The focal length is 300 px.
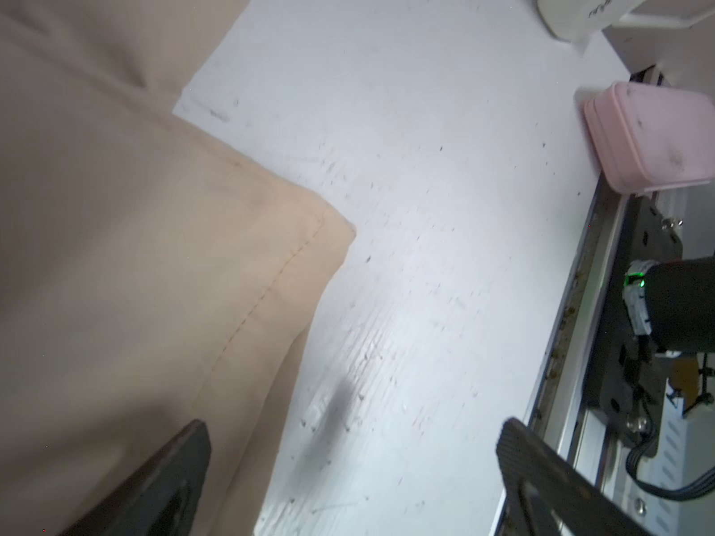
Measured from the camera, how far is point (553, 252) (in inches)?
8.78

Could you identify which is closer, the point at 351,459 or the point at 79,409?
the point at 79,409

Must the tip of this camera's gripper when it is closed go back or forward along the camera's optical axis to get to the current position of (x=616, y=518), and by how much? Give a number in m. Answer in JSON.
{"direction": "back", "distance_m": 0.036}

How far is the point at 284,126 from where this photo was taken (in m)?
0.15

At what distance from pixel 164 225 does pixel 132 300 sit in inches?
1.13

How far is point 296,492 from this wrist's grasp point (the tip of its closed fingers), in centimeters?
5.3

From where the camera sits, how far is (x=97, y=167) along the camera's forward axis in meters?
0.11

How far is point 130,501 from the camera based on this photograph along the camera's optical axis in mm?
66

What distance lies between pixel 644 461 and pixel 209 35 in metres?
0.36

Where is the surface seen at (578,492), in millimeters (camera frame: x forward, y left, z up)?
(65, -46, -44)

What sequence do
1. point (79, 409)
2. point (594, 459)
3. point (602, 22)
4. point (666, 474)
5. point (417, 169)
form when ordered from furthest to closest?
point (602, 22) → point (666, 474) → point (594, 459) → point (417, 169) → point (79, 409)

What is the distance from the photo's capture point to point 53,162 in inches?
4.15

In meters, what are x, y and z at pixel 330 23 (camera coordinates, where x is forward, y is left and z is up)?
(0.168, 0.015, 0.130)

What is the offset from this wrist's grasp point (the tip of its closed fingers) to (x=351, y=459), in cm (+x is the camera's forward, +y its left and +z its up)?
(4.2, 0.1, -3.1)

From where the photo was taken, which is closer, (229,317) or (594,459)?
(229,317)

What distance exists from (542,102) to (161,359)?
0.31m

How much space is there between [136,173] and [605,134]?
0.34 meters

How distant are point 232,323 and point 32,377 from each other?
61 millimetres

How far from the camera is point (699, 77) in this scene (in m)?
0.35

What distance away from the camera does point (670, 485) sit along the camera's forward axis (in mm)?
225

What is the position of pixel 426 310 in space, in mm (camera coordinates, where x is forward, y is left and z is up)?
(167, -38, -21)

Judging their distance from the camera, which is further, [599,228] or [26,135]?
[599,228]

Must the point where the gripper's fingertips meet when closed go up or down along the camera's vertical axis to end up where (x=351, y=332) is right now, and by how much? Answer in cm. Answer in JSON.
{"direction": "up", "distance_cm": 2.0}

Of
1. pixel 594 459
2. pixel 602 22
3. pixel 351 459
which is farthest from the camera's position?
pixel 602 22

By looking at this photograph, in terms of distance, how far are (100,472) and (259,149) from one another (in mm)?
128

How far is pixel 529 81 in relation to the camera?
0.805 feet

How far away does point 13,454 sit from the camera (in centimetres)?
9.2
